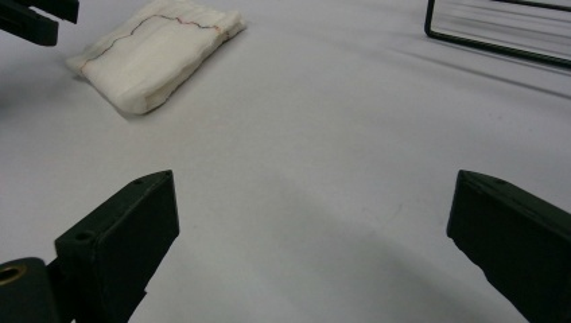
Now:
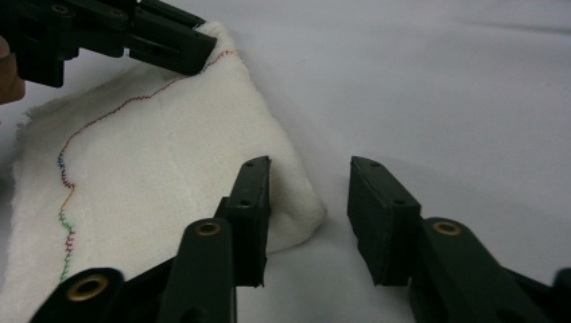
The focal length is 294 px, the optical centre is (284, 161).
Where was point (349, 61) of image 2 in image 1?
[315, 57]
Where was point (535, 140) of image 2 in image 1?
[396, 110]
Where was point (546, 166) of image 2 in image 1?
[395, 122]
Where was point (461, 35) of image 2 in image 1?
[383, 54]
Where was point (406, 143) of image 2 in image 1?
[329, 102]
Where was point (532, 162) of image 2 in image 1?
[390, 119]
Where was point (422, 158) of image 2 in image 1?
[334, 110]
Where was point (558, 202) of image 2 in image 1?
[393, 138]
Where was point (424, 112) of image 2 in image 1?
[346, 89]
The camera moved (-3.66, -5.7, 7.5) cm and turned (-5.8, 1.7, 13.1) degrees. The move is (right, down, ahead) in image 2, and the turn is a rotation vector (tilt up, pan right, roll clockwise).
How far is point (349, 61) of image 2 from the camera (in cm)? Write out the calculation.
Match in image 1: (315, 57)
Lens distortion: small
With the camera's turn undone = (315, 57) rotated by (5.8, -1.7, -13.1) degrees = (279, 19)
Disparity in x = 279 - 349 = -70 px
Pixels from centre = 279 - 284 = -5 px
Depth = (focal length * move right - pixels from centre * move ahead) / disparity = (294 * (-3.66) - (-5) * 7.5) / (-70) = (-1076.04 - (-37.5)) / (-70) = -1038.54 / (-70) = 14.8 cm
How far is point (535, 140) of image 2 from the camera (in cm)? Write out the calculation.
Match in image 1: (396, 110)
Lens distortion: small
With the camera's turn undone = (396, 110) rotated by (5.8, -1.7, -13.1) degrees = (371, 56)
Disparity in x = 371 - 535 = -164 px
Pixels from centre = 371 - 284 = 87 px
Depth = (focal length * move right - pixels from centre * move ahead) / disparity = (294 * (-3.66) - 87 * 7.5) / (-164) = (-1076.04 - 652.5) / (-164) = -1728.54 / (-164) = 10.5 cm
